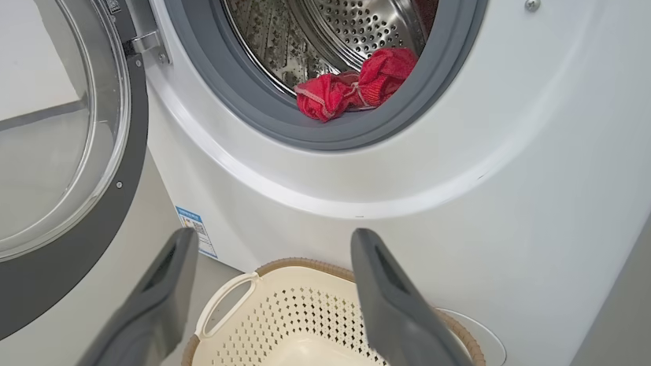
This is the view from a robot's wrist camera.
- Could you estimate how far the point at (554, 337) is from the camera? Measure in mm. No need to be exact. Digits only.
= 407
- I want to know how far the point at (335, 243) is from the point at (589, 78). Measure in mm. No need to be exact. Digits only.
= 306
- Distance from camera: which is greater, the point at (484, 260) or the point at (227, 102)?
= point at (227, 102)
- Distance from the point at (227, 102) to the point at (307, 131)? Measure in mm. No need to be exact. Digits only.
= 119
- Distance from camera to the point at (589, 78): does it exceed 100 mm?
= Yes
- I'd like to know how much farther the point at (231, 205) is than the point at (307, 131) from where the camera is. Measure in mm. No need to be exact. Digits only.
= 136
